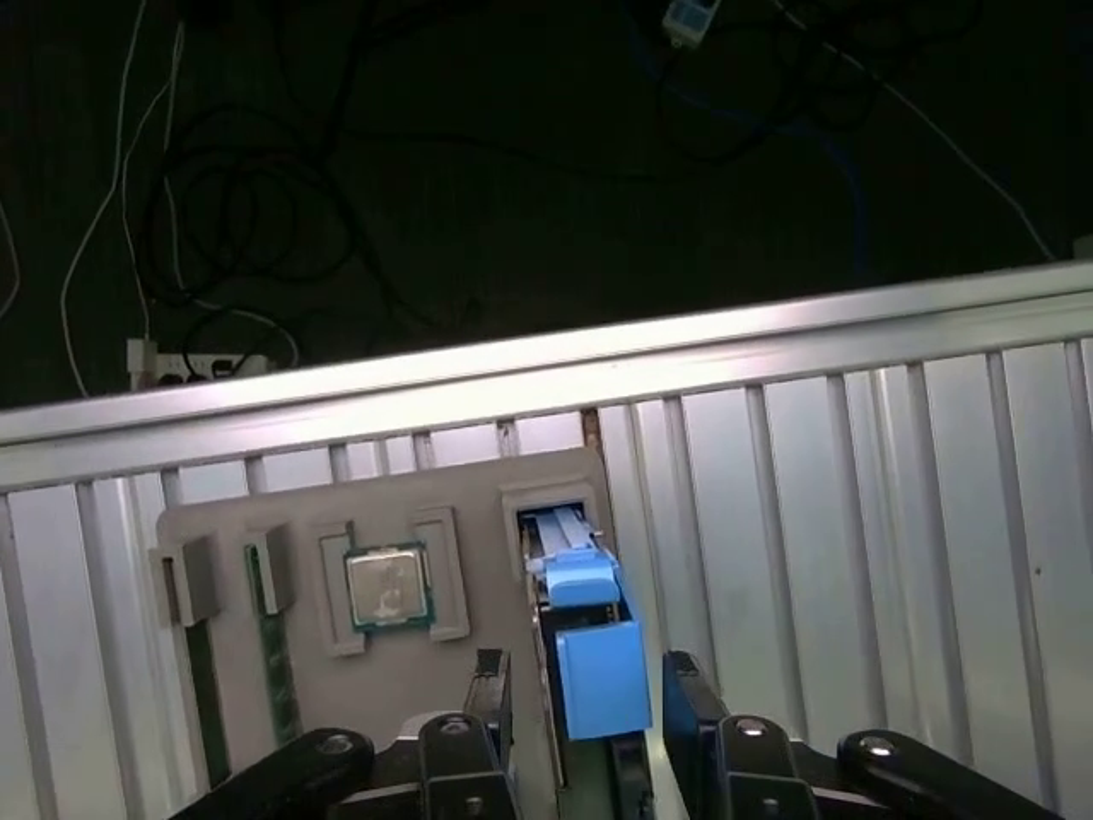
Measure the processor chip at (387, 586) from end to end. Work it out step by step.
True size ≈ 3.6 cm
Endpoints: (383, 546), (392, 626)
Apparent size = sqrt((392 - 383)^2 + (626 - 546)^2) = 81 px
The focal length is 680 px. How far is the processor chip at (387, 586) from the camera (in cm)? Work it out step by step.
Depth = focal length * true size / apparent size = 680 * 3.6 / 81 = 30.2 cm
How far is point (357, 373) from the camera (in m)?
0.31
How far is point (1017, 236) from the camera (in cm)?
116.3
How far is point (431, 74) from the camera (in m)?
1.12
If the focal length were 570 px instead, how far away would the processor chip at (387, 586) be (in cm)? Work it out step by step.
Depth = focal length * true size / apparent size = 570 * 3.6 / 81 = 25.3 cm
